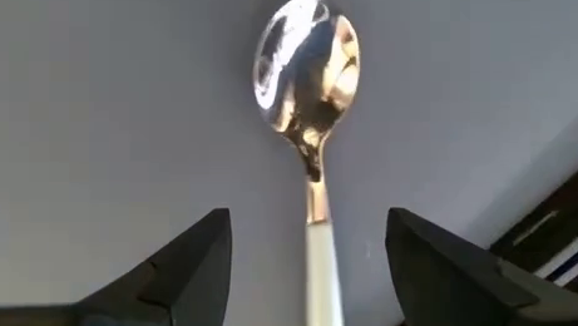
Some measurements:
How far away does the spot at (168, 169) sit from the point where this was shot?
13.3 centimetres.
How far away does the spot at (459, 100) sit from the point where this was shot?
14.8 centimetres.
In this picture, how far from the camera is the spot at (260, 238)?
15.3 centimetres.
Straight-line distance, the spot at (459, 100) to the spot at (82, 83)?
12.5 centimetres.
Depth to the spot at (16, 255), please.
13.3 centimetres.
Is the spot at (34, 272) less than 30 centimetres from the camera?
Yes.
